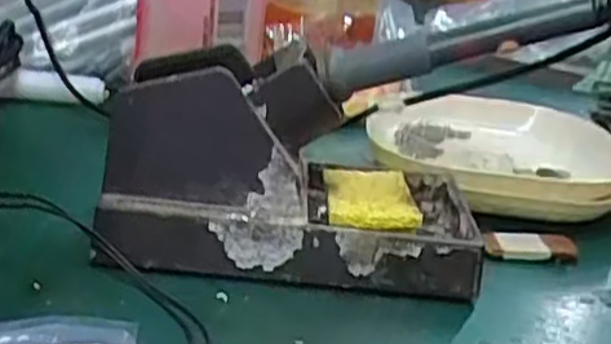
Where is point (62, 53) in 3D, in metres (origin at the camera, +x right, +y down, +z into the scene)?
(-0.159, -0.078, 0.523)

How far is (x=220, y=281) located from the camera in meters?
0.323

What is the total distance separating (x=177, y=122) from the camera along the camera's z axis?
31.5 cm

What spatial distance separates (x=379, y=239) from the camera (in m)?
0.321

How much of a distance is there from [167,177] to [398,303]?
108 mm

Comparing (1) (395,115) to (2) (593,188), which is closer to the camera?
(2) (593,188)

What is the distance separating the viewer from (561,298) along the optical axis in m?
0.347

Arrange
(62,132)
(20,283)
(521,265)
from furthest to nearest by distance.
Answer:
1. (62,132)
2. (521,265)
3. (20,283)

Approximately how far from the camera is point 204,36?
454mm

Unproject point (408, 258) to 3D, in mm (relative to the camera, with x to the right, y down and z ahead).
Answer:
(42, 35, 324)

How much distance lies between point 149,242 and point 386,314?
0.329 feet

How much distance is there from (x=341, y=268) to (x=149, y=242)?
3.09 inches

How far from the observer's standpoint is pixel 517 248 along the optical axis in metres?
0.379

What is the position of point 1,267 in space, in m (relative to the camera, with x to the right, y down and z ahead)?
(-0.123, 0.038, 0.321)

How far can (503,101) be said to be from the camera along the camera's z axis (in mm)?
514

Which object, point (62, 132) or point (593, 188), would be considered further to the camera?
point (62, 132)

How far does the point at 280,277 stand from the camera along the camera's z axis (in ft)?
1.070

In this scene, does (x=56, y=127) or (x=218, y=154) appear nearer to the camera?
(x=218, y=154)

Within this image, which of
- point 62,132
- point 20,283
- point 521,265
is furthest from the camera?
point 62,132

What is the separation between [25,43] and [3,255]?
0.781ft

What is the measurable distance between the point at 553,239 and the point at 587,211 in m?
0.037

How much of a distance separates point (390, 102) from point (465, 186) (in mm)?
80

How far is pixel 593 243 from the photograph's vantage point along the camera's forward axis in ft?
1.316
